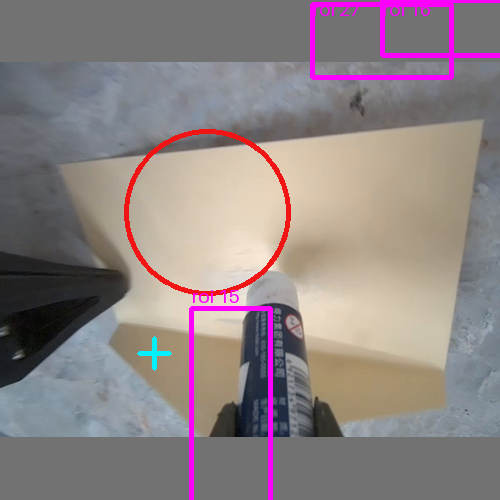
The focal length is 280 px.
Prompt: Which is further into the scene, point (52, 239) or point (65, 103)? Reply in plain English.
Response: It's point (52, 239).

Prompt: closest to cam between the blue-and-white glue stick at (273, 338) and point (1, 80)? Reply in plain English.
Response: Pretty sure it's the blue-and-white glue stick at (273, 338).

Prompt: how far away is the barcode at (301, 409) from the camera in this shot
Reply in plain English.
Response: 0.079m or so.

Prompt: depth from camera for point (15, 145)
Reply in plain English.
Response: Its depth is about 0.188m.

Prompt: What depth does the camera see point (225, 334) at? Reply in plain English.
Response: Around 0.192m.

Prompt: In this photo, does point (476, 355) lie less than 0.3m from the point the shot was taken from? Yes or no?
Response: Yes

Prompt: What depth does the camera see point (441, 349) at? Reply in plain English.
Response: Somewhere near 0.150m.

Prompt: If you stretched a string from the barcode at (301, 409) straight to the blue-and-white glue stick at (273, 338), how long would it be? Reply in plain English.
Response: Straight line: 0.023m.

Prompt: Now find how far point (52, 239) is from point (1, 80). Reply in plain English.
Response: I'd say 0.088m.

